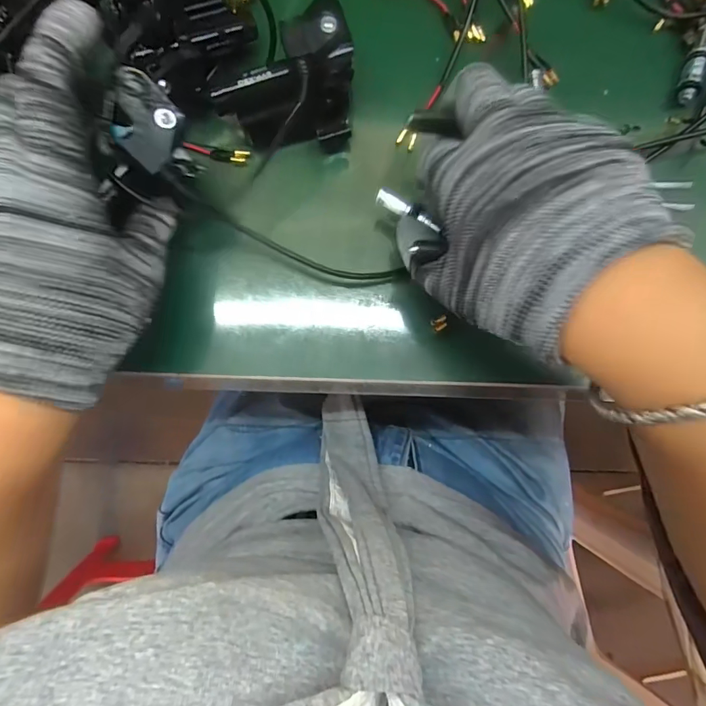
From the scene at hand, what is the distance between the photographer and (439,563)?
251mm

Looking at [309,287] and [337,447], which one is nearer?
[309,287]

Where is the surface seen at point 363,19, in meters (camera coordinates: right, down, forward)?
(0.007, -0.219, 0.300)

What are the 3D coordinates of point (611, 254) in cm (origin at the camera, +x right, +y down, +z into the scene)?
(9.0, -3.4, 16.1)

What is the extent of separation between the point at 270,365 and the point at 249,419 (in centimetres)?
14.0

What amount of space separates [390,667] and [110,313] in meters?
0.179

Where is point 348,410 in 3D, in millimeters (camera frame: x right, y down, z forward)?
(-4, 46, 357)

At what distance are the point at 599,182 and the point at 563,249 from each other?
3.1cm

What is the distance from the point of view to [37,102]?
6.67 inches

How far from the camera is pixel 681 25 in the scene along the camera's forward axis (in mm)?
283

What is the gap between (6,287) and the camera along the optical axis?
18.2cm

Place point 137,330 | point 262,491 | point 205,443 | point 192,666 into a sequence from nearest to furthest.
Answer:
point 192,666 < point 137,330 < point 262,491 < point 205,443

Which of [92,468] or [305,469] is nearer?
[305,469]

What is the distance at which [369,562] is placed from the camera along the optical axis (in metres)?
0.191

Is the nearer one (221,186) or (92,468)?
(221,186)

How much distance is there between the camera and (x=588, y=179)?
0.570 ft

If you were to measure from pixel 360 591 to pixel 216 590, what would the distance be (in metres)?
0.055

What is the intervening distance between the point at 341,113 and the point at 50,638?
27.8cm

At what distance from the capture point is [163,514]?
409 millimetres

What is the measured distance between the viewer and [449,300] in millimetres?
209

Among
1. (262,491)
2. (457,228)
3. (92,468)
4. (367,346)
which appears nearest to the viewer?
(457,228)

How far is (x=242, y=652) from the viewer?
0.505ft

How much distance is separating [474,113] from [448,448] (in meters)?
0.292
